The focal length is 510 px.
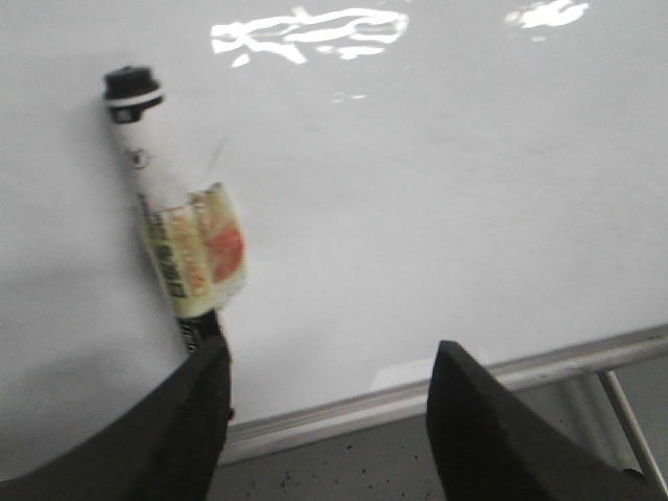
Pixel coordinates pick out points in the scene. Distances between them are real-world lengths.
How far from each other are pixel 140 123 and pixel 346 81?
0.07 m

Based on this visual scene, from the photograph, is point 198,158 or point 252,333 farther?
point 252,333

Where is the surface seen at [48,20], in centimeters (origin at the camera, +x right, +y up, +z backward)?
(-8.1, 5.9, -14.7)

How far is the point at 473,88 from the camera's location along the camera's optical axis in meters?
0.19

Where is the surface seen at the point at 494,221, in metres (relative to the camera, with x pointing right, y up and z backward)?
(0.069, 0.003, -0.223)

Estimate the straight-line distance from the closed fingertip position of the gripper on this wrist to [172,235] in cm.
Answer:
7.2

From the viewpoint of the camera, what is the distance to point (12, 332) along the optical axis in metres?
0.18

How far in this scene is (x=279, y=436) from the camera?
0.24m

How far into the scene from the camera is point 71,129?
16.1 cm

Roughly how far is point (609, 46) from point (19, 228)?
22.2 centimetres

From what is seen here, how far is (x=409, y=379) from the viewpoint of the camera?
0.820ft

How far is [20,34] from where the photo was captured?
0.480 ft

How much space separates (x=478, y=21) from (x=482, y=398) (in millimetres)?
141

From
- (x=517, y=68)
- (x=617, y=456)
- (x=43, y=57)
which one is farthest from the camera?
(x=617, y=456)

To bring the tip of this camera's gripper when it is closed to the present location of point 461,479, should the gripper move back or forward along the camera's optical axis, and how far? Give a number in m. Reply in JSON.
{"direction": "back", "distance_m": 0.021}

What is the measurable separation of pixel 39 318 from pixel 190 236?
70 millimetres

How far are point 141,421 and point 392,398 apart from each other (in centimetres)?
18.8

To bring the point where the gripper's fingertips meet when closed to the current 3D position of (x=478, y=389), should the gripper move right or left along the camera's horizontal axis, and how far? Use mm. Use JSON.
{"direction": "right", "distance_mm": 25}

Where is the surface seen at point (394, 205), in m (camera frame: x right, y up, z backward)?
(0.024, 0.010, -0.205)

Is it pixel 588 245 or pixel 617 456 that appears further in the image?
pixel 617 456

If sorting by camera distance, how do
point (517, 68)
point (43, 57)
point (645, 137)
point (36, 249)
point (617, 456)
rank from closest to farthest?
point (43, 57), point (36, 249), point (517, 68), point (645, 137), point (617, 456)

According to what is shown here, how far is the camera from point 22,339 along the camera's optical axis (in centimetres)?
18.5

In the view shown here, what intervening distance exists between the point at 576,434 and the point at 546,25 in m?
1.17

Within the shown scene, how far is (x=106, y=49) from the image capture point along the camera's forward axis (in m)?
0.15

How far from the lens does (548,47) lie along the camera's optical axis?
194mm

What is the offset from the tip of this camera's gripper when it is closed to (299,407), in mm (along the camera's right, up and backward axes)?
(-16, -49, -121)
